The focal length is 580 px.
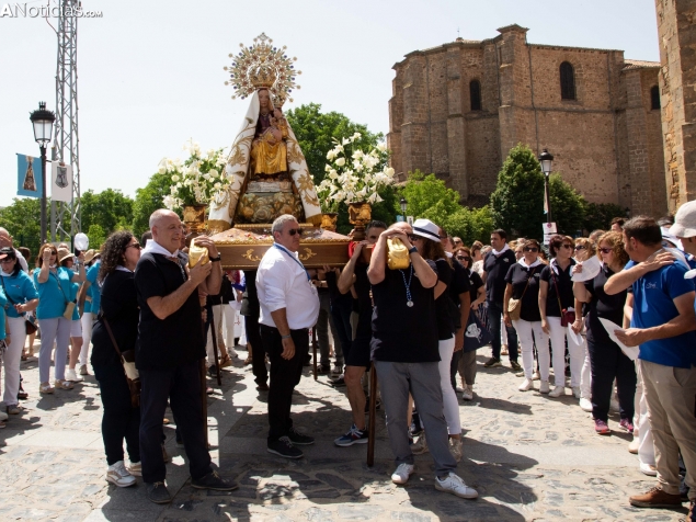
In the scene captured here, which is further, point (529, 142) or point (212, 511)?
point (529, 142)

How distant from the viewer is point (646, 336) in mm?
4096

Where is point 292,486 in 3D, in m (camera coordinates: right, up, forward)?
(-0.45, -1.82, 4.72)

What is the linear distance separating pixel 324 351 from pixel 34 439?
4501mm

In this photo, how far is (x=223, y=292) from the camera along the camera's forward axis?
30.3 feet

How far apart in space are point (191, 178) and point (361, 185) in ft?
7.31

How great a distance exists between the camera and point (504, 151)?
163 feet

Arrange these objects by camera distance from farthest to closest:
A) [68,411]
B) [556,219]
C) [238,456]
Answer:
[556,219] → [68,411] → [238,456]

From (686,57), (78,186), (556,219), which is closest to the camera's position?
(686,57)

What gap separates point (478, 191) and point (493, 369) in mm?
44259

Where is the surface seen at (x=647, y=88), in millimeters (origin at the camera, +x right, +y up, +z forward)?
(26471, 15279, 51863)

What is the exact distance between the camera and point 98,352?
15.6ft

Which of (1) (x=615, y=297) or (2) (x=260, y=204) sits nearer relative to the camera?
(1) (x=615, y=297)

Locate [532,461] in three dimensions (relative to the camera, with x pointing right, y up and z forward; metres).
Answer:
(1.64, -1.78, 5.21)

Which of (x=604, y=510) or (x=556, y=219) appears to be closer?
(x=604, y=510)

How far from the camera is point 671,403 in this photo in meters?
4.10

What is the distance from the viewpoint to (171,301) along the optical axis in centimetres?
431

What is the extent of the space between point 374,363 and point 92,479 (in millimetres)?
2557

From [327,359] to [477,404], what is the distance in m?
2.93

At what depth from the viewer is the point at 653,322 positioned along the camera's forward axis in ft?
13.9

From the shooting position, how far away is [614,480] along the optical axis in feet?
15.5

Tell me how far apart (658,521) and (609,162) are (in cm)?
5450

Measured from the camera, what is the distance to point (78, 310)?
8.82 meters
